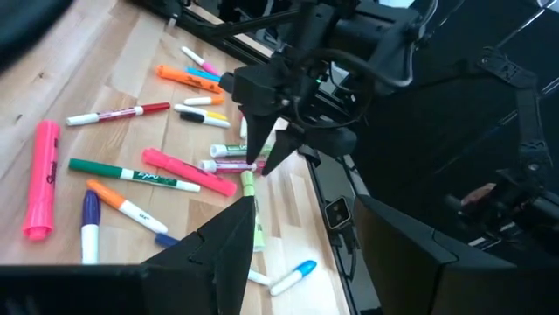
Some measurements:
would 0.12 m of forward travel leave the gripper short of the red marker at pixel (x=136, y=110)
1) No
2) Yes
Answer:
2
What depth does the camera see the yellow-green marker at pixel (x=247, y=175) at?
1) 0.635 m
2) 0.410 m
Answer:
2
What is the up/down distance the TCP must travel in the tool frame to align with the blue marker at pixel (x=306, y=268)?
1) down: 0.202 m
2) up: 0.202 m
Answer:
1
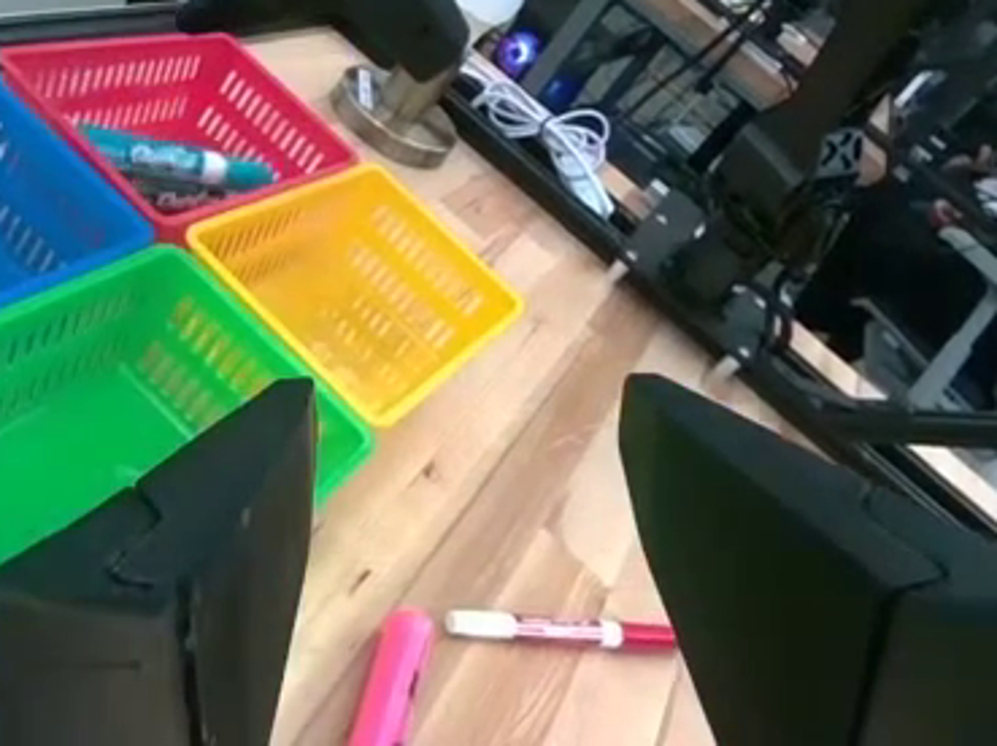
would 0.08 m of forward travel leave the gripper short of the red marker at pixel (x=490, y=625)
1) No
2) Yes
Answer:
2
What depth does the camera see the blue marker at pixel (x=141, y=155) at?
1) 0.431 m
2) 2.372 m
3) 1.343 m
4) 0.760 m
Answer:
1
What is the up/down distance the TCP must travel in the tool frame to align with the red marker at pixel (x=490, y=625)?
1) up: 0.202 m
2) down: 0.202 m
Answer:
2
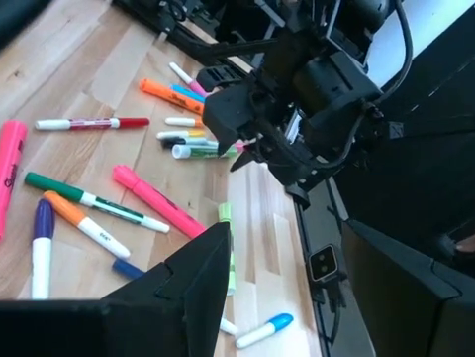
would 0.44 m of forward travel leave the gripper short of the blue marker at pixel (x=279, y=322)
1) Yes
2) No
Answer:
2
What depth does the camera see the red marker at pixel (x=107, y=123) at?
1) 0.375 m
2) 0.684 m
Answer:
1
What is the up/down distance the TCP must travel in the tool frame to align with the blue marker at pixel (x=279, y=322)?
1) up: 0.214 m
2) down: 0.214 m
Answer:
2
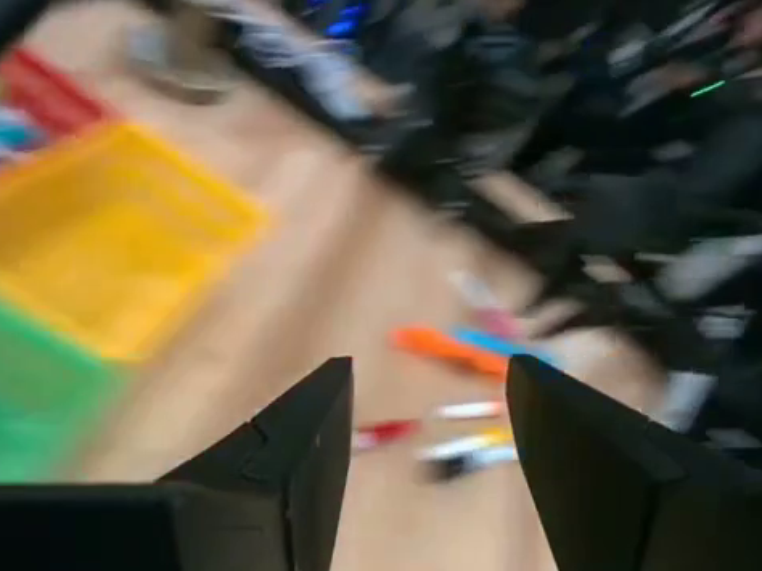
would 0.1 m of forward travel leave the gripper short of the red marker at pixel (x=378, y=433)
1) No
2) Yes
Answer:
2
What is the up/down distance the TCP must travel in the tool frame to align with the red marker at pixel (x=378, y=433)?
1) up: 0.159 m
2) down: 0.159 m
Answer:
2
